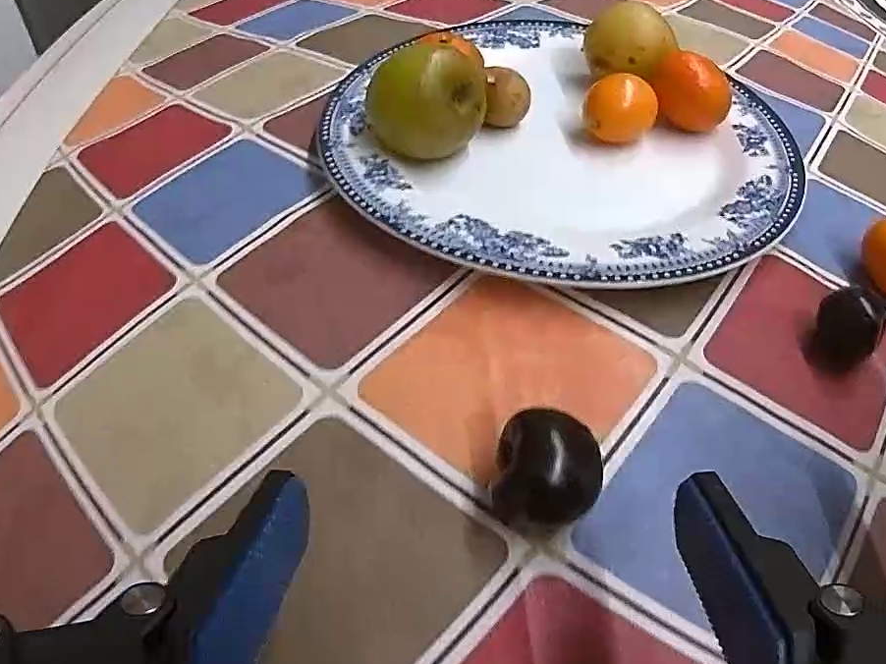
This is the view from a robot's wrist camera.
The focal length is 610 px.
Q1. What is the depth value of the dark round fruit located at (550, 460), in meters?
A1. about 0.136 meters

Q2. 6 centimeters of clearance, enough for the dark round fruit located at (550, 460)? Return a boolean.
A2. true

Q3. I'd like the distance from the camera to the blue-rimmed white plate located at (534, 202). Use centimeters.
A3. about 22.6 centimeters

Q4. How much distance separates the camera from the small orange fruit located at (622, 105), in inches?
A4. about 9.5 inches

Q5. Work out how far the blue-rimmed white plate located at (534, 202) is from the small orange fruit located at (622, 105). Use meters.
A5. about 0.063 meters

